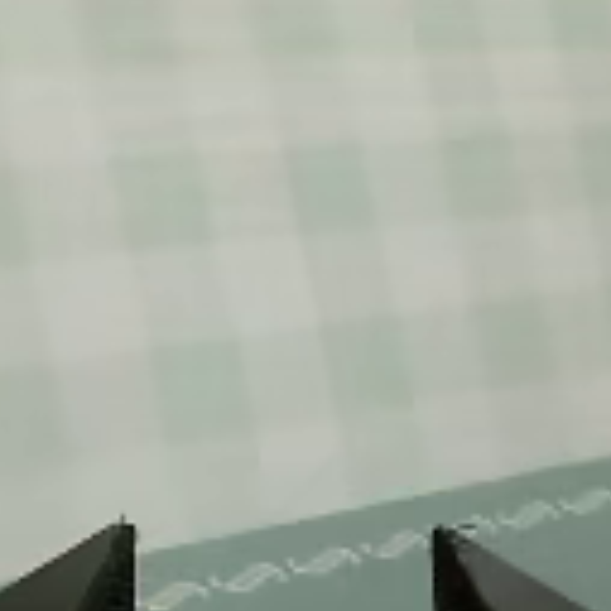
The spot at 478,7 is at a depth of 55.8 cm.
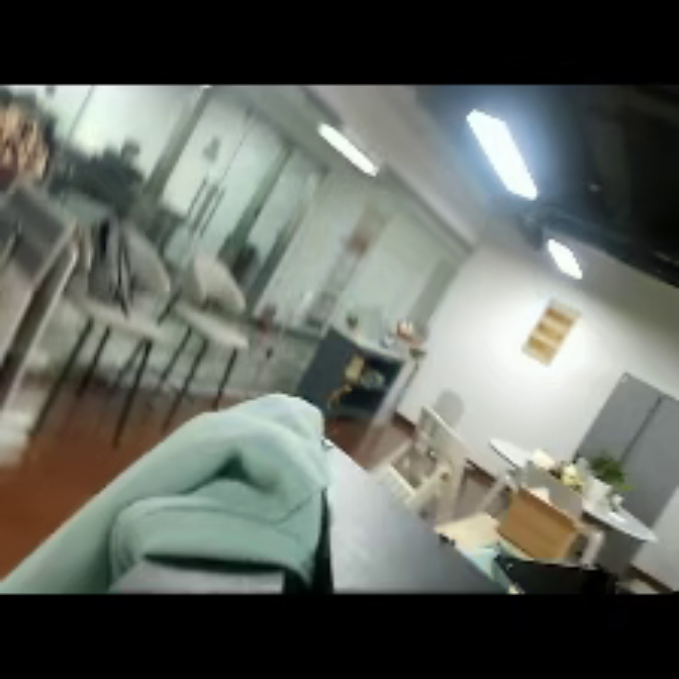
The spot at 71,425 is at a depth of 365.4 cm.
